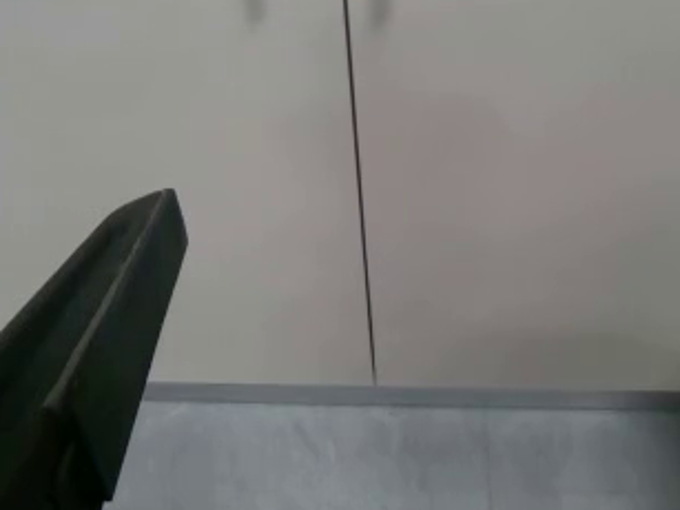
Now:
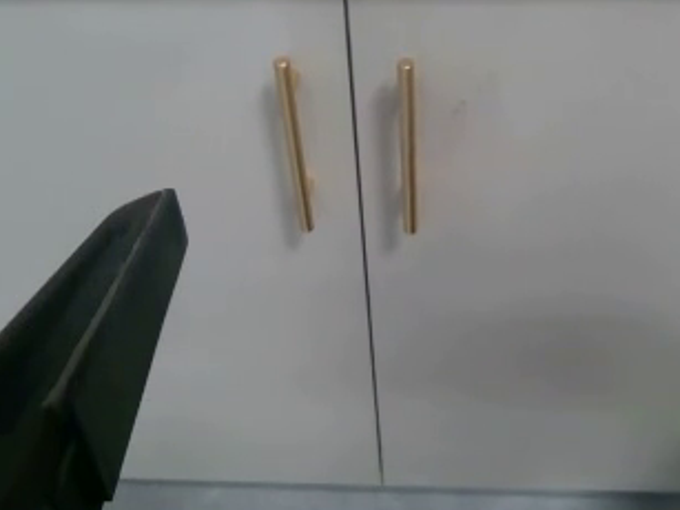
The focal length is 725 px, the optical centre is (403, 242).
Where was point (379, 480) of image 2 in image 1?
[372, 380]
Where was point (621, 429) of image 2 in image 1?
[662, 303]
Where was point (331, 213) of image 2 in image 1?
out of view
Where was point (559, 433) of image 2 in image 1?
[587, 310]
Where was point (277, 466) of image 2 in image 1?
[250, 360]
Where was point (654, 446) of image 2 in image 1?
out of view
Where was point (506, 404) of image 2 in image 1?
[524, 267]
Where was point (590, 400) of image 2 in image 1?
[627, 260]
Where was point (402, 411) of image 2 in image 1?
[397, 277]
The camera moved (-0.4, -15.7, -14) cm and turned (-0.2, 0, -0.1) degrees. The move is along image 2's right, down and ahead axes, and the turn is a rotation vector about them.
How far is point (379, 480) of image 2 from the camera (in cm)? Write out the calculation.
Same point in image 1: (372, 380)
Lens distortion: small
With the camera's turn undone = (372, 380) rotated by (0.2, 0, 0.1) degrees = (372, 377)
Parallax in y = 377 - 480 = -103 px
Pixels from centre = 377 - 242 = 135 px
Depth = (focal length × move down - pixels from centre × move ahead) / parallax = (725 × (-15.7) - 135 × (-14)) / (-103) = (-11382.5 - (-1890)) / (-103) = -9492.5 / (-103) = 92.2 cm
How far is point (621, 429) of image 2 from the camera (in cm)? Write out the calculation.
Same point in image 1: (662, 303)
Lens distortion: small
With the camera's turn undone = (662, 303) rotated by (0.2, 0, 0.1) degrees = (662, 301)
Parallax in y = 301 - 429 = -128 px
Pixels from centre = 301 - 242 = 59 px
Depth = (focal length × move down - pixels from centre × move ahead) / parallax = (725 × (-15.7) - 59 × (-14)) / (-128) = (-11382.5 - (-826)) / (-128) = -10556.5 / (-128) = 82.5 cm
